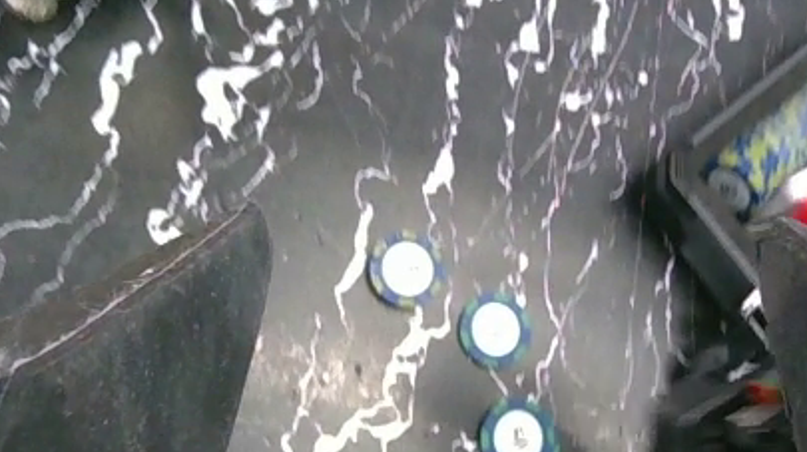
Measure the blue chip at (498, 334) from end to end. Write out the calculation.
Physical size ≈ 4.1 cm
Opposite edges: (468, 304), (521, 358)
Size in the image = √((521 - 468)² + (358 - 304)²) = 76 px
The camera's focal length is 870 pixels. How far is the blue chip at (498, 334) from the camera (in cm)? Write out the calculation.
Distance from the camera = focal length · physical size / size in the image = 870 · 4.1 / 76 = 46.9 cm
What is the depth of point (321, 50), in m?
0.490
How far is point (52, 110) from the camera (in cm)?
42.8
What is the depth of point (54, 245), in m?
0.406
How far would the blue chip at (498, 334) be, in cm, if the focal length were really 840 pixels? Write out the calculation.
Distance from the camera = focal length · physical size / size in the image = 840 · 4.1 / 76 = 45.3 cm
